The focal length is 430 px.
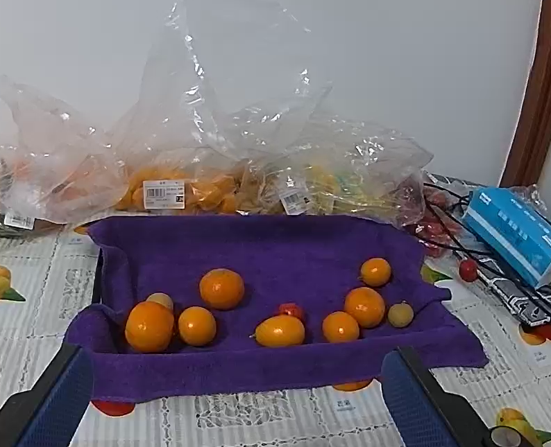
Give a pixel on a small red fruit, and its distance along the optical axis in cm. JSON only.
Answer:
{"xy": [291, 310], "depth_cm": 38.7}

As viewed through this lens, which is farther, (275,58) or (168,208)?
(168,208)

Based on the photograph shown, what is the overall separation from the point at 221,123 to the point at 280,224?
170 mm

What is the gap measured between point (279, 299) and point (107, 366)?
0.192 meters

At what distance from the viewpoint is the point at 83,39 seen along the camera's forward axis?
20.06 inches

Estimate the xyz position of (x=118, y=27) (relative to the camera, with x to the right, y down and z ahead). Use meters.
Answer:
(-0.210, -0.273, 0.514)

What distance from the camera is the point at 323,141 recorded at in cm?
44.0

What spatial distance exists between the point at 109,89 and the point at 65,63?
0.077m

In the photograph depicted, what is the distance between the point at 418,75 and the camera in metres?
0.645

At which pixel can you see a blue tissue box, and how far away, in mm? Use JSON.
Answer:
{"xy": [516, 234], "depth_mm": 503}

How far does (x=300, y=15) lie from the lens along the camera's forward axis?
56.3cm

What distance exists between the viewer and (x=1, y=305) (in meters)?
0.357

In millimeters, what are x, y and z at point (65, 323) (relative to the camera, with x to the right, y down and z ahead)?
(-195, 93, 356)

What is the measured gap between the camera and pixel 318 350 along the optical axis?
0.335 m

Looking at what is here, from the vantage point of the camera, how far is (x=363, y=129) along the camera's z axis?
424 millimetres

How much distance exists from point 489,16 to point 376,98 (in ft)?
0.872

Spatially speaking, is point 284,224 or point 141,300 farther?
point 284,224

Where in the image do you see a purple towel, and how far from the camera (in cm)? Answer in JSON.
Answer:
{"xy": [266, 255], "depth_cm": 49.0}

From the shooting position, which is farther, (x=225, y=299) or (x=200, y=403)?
(x=225, y=299)

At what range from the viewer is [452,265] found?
20.88 inches
